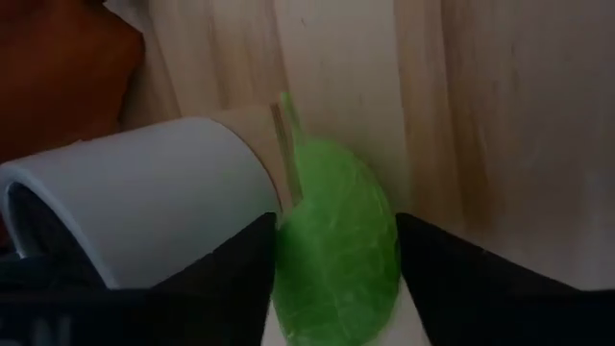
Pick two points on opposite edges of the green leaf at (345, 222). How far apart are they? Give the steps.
Real size ≈ 3.5 cm
Endpoints: (285, 219), (396, 225)
Size in pixels = √((396 − 285)² + (225 − 219)²) = 111 px
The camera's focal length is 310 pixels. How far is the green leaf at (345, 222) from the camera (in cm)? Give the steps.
Distance from the camera = focal length × real size / size in pixels = 310 × 3.5 / 111 = 9.8 cm
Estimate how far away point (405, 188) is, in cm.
11.0
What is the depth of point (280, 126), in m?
0.130
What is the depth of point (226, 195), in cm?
12.2
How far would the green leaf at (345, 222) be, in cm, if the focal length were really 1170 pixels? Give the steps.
Distance from the camera = focal length × real size / size in pixels = 1170 × 3.5 / 111 = 36.9 cm
